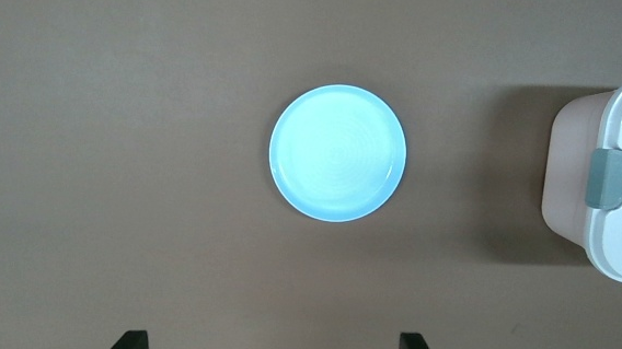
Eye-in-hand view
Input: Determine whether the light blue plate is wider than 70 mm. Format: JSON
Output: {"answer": true}
